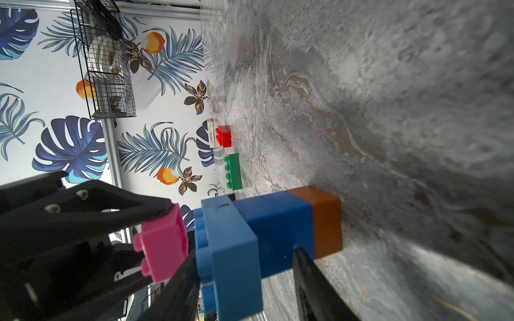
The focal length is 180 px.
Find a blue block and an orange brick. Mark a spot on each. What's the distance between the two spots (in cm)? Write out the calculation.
Blue block: pixel (227, 258), depth ≈ 6.6 cm
Orange brick: pixel (325, 203), depth ≈ 10.0 cm
Offset across the image ≈ 5.1 cm
Depth offset = 10.0 - 6.6 = 3.4 cm
Total distance = √(offset across the image² + depth offset²) = √(5.1² + 3.4²) = 6.1 cm
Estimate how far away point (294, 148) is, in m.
0.146
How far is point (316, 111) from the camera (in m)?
0.117
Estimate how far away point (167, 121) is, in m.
0.745
